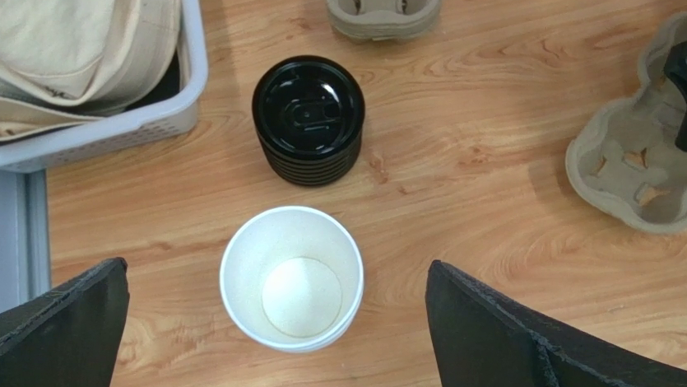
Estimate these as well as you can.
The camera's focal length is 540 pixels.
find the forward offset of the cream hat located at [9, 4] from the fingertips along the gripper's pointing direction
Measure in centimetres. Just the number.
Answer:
25.6
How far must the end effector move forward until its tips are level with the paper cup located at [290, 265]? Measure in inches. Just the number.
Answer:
6.0
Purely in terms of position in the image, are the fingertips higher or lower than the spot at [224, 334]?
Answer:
higher
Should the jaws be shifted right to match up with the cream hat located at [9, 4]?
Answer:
nope
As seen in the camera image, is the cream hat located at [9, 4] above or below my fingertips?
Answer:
above
